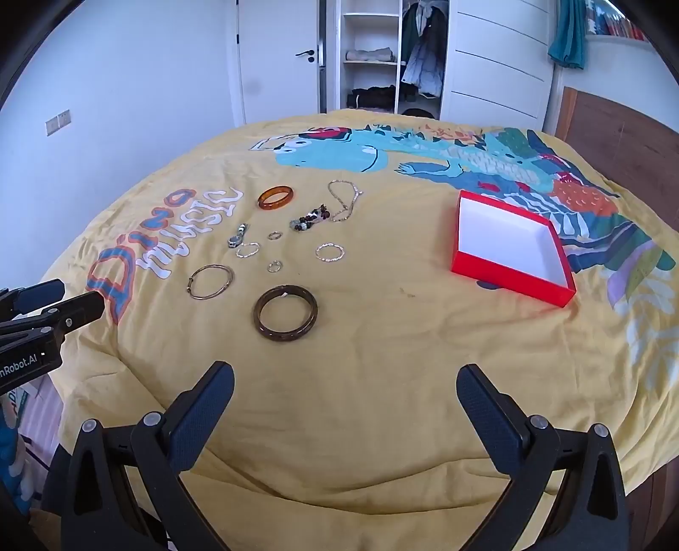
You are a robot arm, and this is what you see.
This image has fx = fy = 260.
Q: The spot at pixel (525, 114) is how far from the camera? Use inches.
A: 43.8 inches
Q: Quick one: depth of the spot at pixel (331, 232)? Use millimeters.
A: 409 millimeters
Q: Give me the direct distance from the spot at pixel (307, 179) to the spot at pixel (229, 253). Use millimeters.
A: 270 millimeters
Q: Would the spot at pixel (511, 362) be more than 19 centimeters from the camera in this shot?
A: yes
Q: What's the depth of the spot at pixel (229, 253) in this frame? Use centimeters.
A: 37.5 centimeters
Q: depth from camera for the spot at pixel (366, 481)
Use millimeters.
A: 180 millimeters
